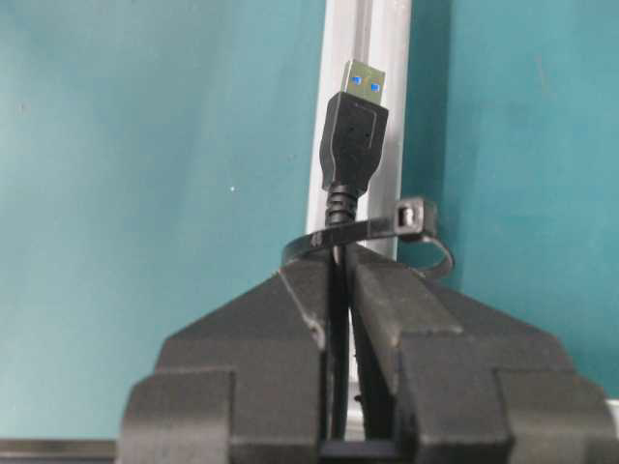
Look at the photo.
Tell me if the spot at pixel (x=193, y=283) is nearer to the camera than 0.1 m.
No.
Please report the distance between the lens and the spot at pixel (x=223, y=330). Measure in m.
Approx. 0.084 m.
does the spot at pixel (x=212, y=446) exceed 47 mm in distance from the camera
Yes.
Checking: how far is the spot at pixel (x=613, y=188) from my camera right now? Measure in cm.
Approx. 23.3 cm.
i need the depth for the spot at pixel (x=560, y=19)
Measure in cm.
Approx. 24.8 cm.
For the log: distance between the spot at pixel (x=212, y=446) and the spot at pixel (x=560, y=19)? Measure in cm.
Approx. 24.1 cm.
